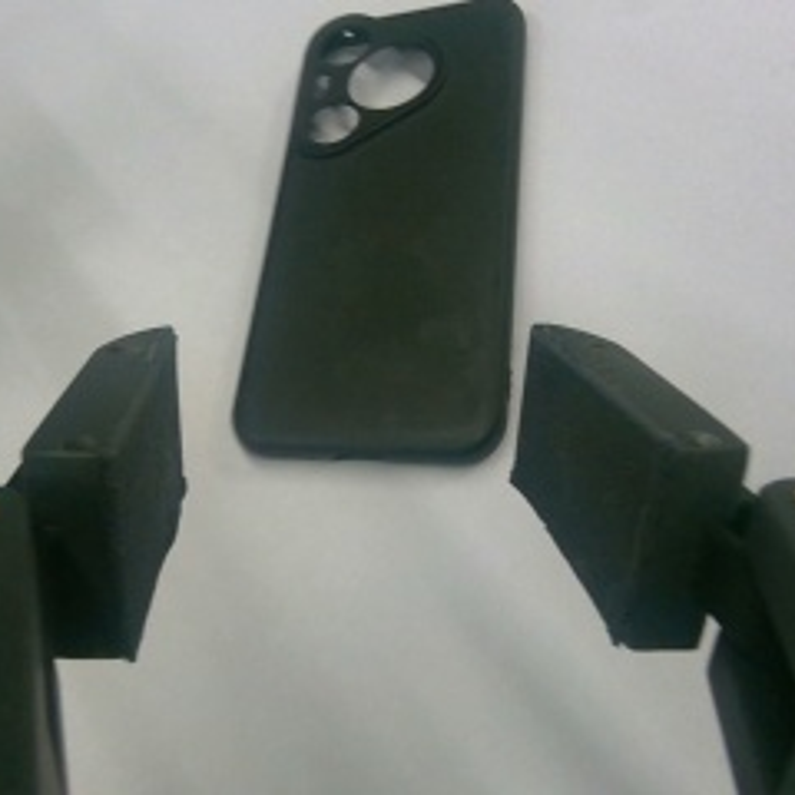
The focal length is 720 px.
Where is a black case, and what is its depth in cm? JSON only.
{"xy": [389, 250], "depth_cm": 21.4}
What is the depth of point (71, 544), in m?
0.077
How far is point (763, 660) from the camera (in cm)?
6.9
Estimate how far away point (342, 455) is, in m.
0.199
